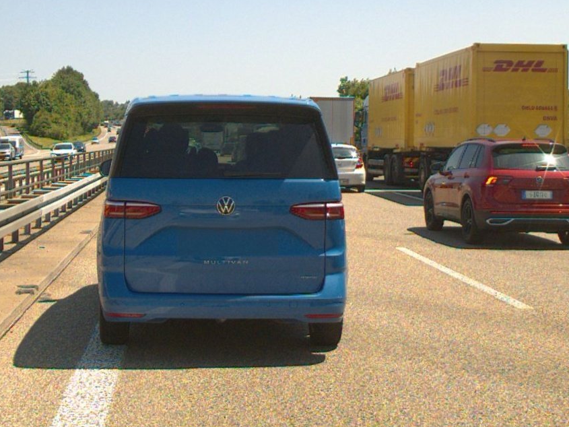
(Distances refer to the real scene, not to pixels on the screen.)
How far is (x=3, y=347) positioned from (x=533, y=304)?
17.4 ft

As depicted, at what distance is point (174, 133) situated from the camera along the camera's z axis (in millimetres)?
8857

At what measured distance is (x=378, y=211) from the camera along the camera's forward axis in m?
25.3

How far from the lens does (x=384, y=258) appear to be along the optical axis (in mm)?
14863

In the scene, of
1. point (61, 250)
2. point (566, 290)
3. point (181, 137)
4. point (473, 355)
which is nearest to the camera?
point (473, 355)

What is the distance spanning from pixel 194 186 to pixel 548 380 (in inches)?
106

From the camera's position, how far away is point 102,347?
8275mm

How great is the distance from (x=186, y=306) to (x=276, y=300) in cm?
64

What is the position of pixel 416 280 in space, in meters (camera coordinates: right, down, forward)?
(1.48, 0.72, 12.51)

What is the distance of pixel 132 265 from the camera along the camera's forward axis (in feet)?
25.3

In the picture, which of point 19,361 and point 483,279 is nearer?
point 19,361

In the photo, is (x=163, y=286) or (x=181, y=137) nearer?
(x=163, y=286)

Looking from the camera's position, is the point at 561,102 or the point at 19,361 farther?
the point at 561,102

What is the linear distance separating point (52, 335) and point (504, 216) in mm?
9631

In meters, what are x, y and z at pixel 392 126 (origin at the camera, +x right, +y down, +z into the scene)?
(3.94, -3.01, 39.91)

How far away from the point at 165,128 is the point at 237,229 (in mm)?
881

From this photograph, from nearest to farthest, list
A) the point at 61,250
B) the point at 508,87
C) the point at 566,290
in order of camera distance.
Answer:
1. the point at 566,290
2. the point at 61,250
3. the point at 508,87

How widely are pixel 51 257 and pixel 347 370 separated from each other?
7206 mm

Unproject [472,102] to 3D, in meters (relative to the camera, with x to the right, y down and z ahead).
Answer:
(4.91, -2.78, 28.77)

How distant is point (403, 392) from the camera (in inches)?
275

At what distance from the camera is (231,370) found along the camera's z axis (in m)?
7.56

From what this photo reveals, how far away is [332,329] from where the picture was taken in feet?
26.6

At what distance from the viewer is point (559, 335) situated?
30.2ft
